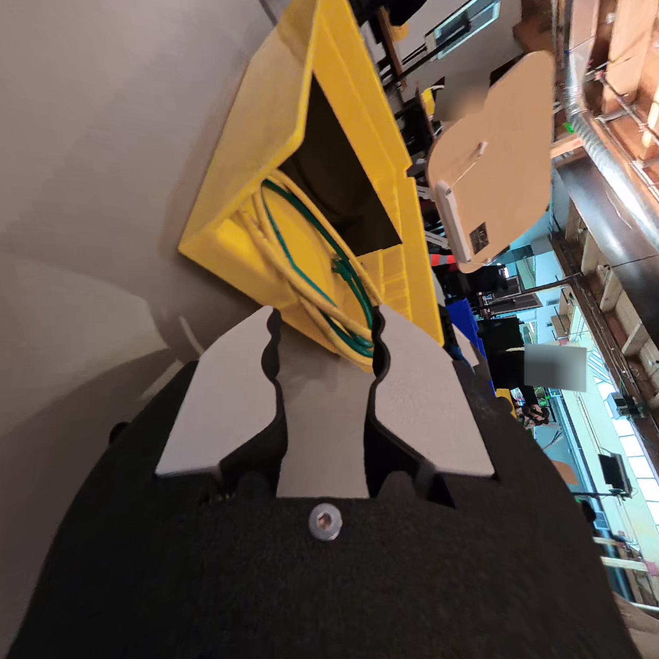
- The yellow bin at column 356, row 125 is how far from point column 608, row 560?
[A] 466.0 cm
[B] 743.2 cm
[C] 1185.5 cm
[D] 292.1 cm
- B
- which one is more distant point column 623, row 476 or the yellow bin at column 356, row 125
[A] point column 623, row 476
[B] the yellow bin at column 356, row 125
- A
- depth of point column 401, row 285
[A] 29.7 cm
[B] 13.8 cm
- A
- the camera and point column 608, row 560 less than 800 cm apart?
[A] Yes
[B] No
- A
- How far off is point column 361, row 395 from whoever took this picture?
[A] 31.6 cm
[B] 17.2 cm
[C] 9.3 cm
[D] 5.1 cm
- A
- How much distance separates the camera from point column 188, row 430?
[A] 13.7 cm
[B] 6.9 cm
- B
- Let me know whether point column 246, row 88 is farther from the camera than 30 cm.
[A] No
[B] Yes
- A
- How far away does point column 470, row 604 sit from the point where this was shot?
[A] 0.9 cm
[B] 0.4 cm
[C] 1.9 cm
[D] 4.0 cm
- D
